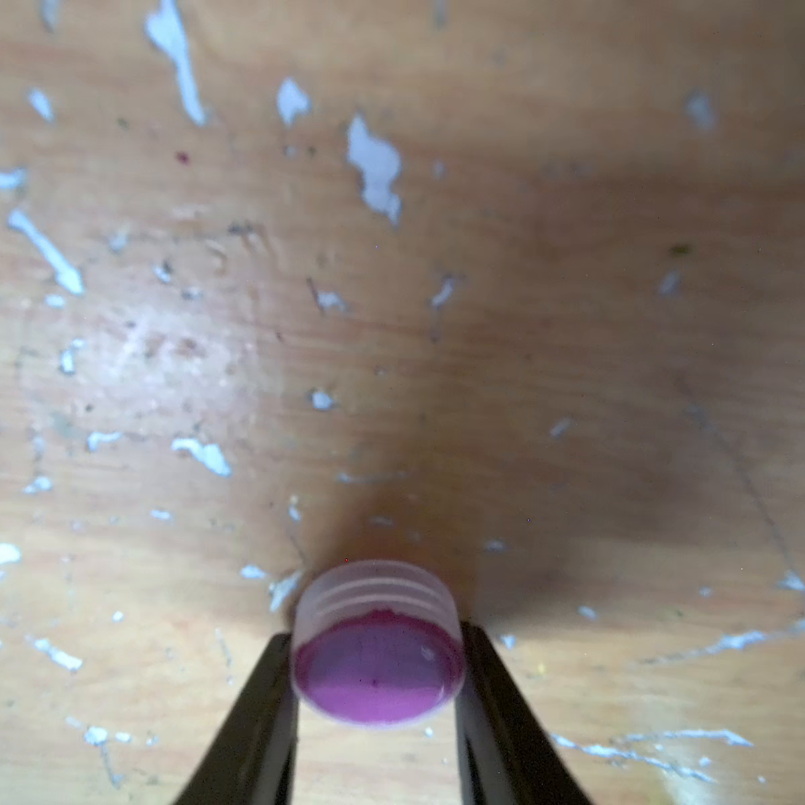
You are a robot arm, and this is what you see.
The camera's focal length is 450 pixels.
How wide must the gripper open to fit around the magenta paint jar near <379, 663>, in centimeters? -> Around 3.0cm.
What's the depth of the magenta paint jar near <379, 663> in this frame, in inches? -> Around 3.1in.
